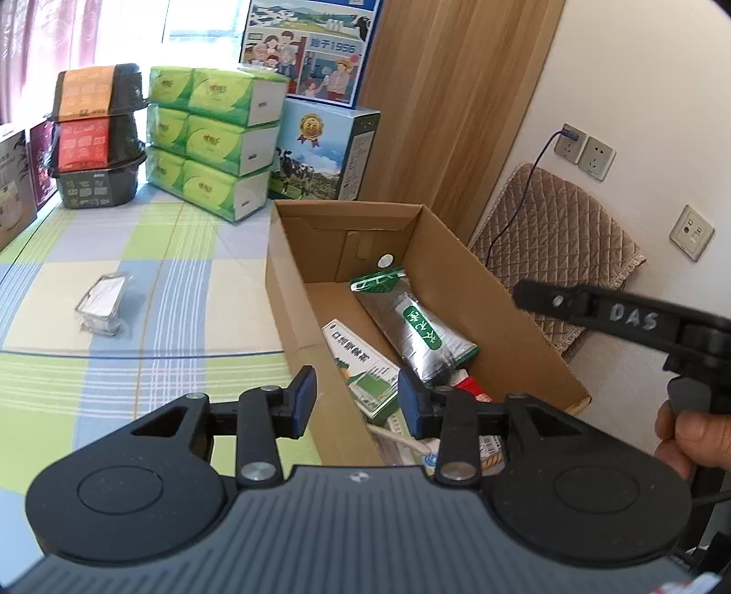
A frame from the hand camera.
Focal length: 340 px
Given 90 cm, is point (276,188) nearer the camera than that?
yes

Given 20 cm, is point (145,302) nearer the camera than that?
no

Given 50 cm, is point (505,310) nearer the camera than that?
yes

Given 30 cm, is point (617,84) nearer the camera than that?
no

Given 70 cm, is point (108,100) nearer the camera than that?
yes

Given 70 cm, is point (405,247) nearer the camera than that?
yes

